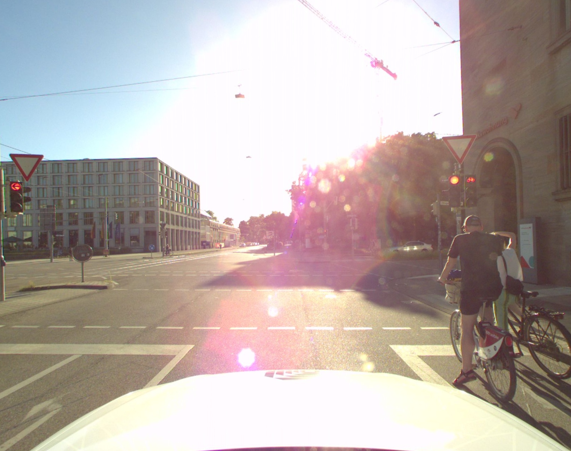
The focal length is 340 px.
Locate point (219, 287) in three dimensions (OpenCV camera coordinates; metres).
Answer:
(-2.33, 2.19, 11.91)

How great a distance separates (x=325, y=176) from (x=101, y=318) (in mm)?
40776

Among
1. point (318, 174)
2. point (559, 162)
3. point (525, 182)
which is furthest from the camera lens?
point (318, 174)

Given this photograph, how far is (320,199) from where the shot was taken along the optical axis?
45926 mm

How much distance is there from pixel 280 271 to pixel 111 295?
9.67m

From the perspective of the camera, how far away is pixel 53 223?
43712 mm

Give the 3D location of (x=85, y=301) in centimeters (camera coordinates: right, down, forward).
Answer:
(-538, 203, 904)

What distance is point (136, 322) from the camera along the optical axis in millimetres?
6718

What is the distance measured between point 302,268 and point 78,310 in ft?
43.3

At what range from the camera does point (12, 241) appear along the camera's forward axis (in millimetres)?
78527

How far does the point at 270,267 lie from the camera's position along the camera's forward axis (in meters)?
21.2

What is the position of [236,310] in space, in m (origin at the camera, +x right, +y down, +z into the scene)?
(-1.16, 2.00, 7.92)

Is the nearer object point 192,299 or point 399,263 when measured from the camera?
point 192,299

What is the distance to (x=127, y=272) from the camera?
61.0 ft

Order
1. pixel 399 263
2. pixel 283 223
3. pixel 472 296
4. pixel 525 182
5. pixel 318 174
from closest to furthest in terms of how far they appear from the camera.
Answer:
pixel 472 296 → pixel 525 182 → pixel 399 263 → pixel 318 174 → pixel 283 223

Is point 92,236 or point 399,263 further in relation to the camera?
point 92,236

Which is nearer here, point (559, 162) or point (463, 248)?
point (463, 248)

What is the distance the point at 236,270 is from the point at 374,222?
103ft

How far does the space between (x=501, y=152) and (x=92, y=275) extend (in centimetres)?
1956

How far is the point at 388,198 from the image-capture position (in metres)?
42.2

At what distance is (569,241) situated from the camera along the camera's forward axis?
9.04m

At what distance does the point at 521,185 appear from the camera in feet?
35.9

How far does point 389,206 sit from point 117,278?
36598mm
